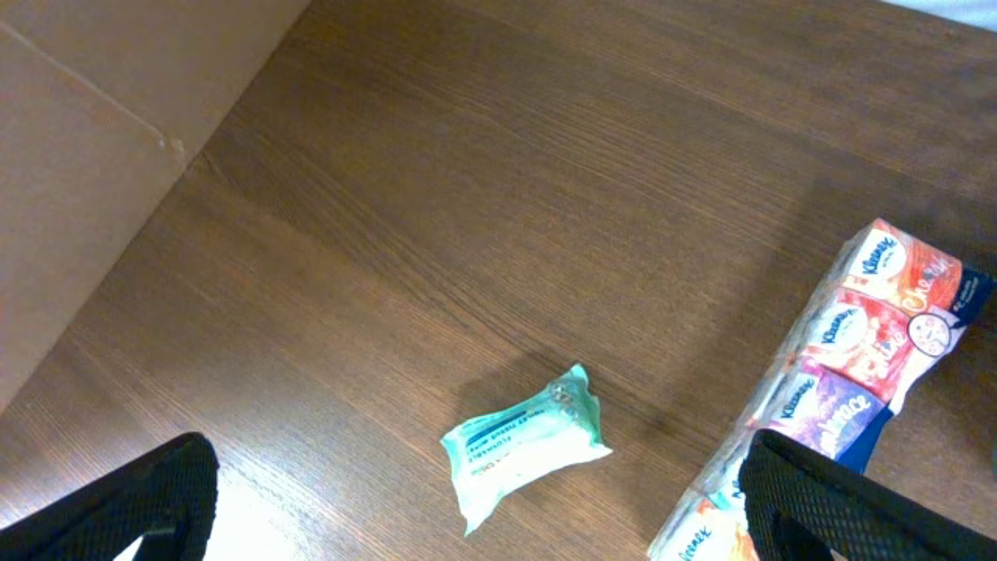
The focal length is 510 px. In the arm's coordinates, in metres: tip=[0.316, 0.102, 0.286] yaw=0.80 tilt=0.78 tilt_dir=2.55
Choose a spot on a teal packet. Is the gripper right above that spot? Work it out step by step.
Teal packet: pixel (525, 441)
Spot straight below the gripper: (564, 448)
Gap right in the image ≈ -0.026 m
Gap up in the image ≈ 0.004 m
Image right, in the arm's axes = (cos(yaw), sin(yaw)) = (cos(0.80), sin(0.80)) = (0.697, 0.717)
Image up, in the arm's axes = (-sin(yaw), cos(yaw)) = (-0.717, 0.697)
Move = gap right × image right + gap up × image up = -0.026 × (0.697, 0.717) + 0.004 × (-0.717, 0.697) = (-0.021, -0.016) m
Goal = tip + move = (0.316, 0.102) + (-0.021, -0.016) = (0.295, 0.086) m
Length of the move = √((-0.021)² + (-0.016)²) = 0.026 m
Lined up (within 0.02 m)? 0.026 ≥ 0.02, so no
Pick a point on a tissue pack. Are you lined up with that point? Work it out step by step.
Tissue pack: pixel (849, 366)
Spot straight below the gripper: (564, 448)
Gap right in the image ≈ 0.173 m
Gap up in the image ≈ 0.048 m
Image right, in the arm's axes = (cos(yaw), sin(yaw)) = (cos(0.80), sin(0.80)) = (0.697, 0.717)
Image up, in the arm's axes = (-sin(yaw), cos(yaw)) = (-0.717, 0.697)
Move = gap right × image right + gap up × image up = 0.173 × (0.697, 0.717) + 0.048 × (-0.717, 0.697) = (0.086, 0.157) m
Goal = tip + move = (0.316, 0.102) + (0.086, 0.157) = (0.402, 0.259) m
Length of the move = √(0.086² + 0.157²) = 0.179 m
Lined up (within 0.02 m)? 0.179 ≥ 0.02, so no
